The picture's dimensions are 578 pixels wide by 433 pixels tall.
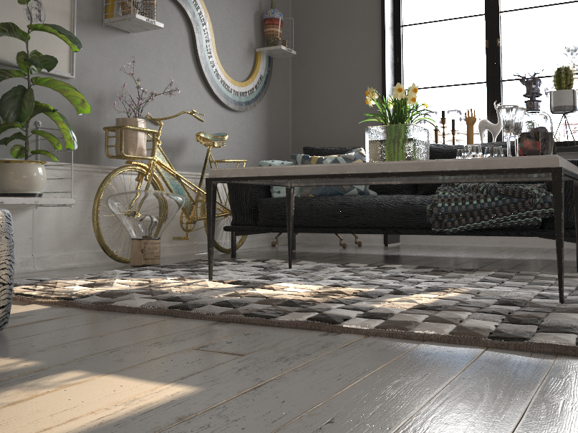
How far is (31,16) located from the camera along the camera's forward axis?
3226mm

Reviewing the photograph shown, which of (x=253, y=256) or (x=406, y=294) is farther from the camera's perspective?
(x=253, y=256)

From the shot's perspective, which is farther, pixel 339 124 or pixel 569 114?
pixel 569 114

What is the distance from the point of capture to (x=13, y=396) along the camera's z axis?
1.18 metres

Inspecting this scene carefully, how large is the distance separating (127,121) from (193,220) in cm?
87

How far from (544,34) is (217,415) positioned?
121 feet

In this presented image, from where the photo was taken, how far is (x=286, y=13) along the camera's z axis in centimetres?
589

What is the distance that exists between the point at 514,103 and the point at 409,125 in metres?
34.5

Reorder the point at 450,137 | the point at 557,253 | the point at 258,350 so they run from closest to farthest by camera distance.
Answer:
the point at 258,350 < the point at 557,253 < the point at 450,137

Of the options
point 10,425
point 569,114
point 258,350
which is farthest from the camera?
point 569,114

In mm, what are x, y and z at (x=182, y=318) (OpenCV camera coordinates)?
(-325, 309, 1983)

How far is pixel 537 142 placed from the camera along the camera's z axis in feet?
8.41

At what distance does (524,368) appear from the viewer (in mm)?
1333

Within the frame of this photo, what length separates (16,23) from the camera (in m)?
3.36

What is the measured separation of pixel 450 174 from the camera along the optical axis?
2232 mm

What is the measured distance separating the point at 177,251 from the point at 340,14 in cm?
269

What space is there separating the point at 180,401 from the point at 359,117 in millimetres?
4693

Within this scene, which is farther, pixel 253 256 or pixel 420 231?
pixel 253 256

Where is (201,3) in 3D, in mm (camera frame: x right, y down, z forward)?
(-661, -1610, 4700)

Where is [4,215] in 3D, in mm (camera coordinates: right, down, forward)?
(-743, -4, 1693)

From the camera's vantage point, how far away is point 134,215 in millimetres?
3519

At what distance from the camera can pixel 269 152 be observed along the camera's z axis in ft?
18.5

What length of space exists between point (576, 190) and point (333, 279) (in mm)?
1112
